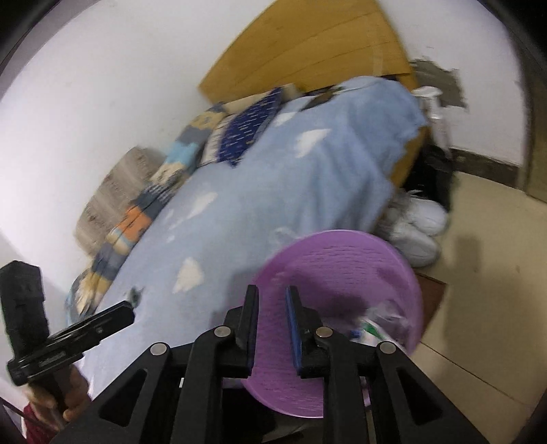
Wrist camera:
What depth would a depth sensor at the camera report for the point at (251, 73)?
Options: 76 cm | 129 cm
76 cm
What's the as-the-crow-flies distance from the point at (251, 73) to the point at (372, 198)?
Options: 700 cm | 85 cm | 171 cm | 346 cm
85 cm
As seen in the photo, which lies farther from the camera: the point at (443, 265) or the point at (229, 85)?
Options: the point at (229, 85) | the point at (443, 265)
the point at (229, 85)
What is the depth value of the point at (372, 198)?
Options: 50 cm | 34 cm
34 cm
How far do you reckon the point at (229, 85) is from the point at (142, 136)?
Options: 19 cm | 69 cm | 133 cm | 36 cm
69 cm
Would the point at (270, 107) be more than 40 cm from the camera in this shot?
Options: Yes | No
Yes
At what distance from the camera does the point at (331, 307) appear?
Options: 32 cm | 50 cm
32 cm
